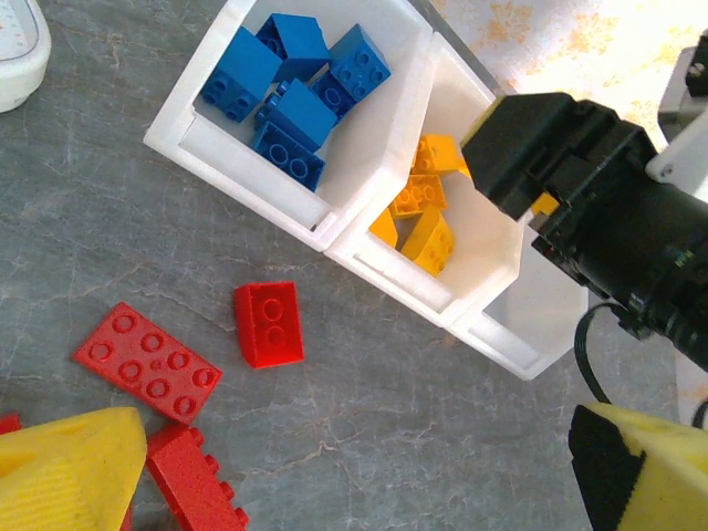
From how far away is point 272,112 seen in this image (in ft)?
0.898

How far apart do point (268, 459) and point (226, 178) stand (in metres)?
0.165

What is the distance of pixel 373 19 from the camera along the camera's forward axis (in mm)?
310

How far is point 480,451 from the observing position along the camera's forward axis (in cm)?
37.5

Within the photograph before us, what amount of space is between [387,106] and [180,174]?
5.42 inches

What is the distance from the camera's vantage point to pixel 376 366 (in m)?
0.322

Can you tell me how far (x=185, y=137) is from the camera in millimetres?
224

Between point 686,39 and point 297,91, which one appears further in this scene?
point 686,39

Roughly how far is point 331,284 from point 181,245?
0.350 ft

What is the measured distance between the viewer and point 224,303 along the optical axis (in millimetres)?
259

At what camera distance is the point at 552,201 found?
0.718 feet

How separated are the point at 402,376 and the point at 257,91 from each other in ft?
0.744

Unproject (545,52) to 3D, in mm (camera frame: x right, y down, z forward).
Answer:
(237, -257, 518)

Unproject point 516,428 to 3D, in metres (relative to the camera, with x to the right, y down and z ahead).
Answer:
(0.161, 0.155, 0.415)

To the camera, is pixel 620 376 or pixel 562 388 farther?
pixel 620 376

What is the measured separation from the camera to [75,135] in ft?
0.745

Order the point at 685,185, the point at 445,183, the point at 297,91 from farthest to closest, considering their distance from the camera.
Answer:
the point at 445,183 > the point at 297,91 > the point at 685,185
